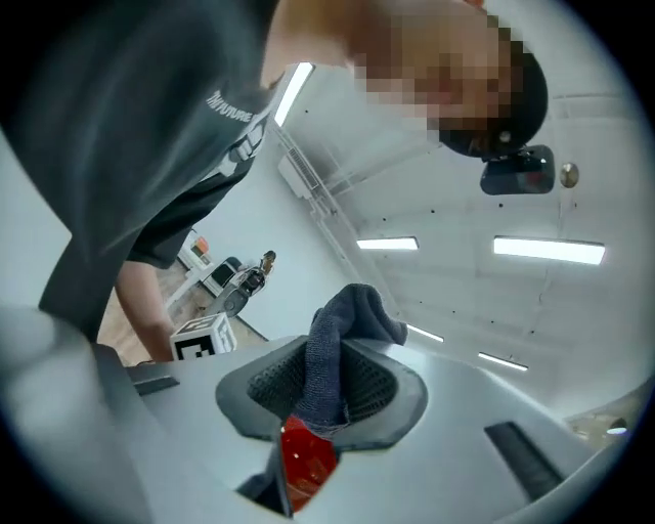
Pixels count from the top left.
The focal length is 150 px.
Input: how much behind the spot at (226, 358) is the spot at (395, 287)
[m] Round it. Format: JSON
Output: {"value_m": 4.6}
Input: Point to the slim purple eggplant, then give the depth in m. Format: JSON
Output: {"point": null, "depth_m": null}
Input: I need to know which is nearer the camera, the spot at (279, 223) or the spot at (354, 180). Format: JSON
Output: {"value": "spot at (354, 180)"}
